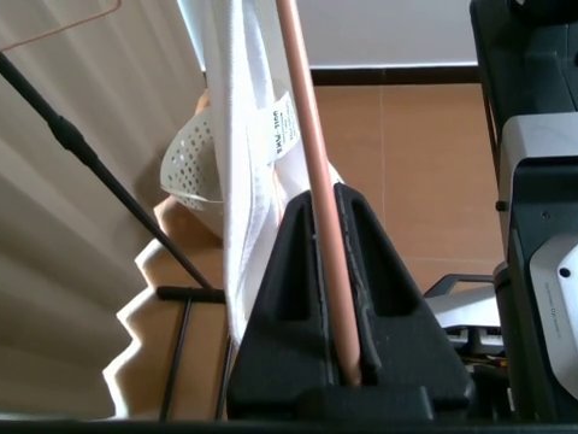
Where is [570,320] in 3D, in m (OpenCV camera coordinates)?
(0.209, 0.077, 0.283)

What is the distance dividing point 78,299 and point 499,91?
3.737 feet

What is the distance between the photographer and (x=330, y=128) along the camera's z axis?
1640mm

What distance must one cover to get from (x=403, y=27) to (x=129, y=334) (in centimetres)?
149.4

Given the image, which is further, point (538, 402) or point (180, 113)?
point (180, 113)

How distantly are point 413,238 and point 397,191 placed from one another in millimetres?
199

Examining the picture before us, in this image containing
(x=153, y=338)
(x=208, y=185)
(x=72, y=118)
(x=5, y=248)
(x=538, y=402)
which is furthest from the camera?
(x=208, y=185)

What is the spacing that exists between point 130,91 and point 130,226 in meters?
0.441

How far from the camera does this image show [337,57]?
5.428 ft

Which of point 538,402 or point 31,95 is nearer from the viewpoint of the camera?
point 538,402

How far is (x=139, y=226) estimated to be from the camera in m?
1.371

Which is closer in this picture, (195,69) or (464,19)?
(464,19)

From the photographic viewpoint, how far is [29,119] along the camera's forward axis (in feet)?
2.910

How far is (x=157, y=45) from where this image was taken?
139.9cm

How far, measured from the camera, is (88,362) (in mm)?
1139

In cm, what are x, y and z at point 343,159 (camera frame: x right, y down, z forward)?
(21.9, -22.8, 155.2)

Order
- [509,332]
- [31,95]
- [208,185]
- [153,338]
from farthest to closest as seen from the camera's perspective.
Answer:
[208,185]
[153,338]
[31,95]
[509,332]

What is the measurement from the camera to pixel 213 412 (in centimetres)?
113.7

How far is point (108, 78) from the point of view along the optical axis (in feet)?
3.720

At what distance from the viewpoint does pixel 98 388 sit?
1140 millimetres

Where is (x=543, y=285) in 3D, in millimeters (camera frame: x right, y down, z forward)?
(204, 54, 306)

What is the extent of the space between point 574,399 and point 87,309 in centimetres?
117.3

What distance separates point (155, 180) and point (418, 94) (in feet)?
3.741
